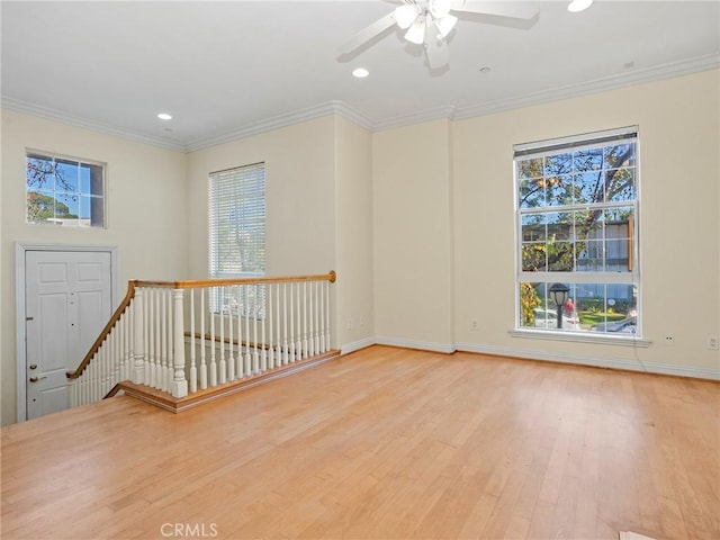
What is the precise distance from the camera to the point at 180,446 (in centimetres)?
233

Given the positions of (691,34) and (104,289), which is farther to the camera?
(104,289)

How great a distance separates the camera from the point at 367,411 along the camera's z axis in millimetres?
2854

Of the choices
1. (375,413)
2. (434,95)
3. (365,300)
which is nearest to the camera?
(375,413)

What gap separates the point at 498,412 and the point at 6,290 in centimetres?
532

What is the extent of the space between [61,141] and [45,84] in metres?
0.96

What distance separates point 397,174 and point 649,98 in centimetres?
272

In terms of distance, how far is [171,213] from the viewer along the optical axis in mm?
5879

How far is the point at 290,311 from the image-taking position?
4.21 metres

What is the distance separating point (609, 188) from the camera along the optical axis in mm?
3998

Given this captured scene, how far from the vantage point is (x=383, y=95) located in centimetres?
426

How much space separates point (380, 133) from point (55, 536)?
4.87 metres

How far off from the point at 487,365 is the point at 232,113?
4.31 m

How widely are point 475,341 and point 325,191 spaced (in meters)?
2.60

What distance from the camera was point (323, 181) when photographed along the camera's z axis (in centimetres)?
461

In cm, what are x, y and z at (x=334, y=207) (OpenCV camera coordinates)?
(-31, -75, 454)

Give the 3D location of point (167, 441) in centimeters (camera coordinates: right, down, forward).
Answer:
(-123, 109, 239)

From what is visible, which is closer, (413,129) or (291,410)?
(291,410)

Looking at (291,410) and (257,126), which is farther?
(257,126)

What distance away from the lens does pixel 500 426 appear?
2557 mm

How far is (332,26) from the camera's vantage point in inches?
119

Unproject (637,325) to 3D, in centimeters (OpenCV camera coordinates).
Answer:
(285, 57, 386)

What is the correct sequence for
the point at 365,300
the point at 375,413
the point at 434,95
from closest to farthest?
the point at 375,413 → the point at 434,95 → the point at 365,300
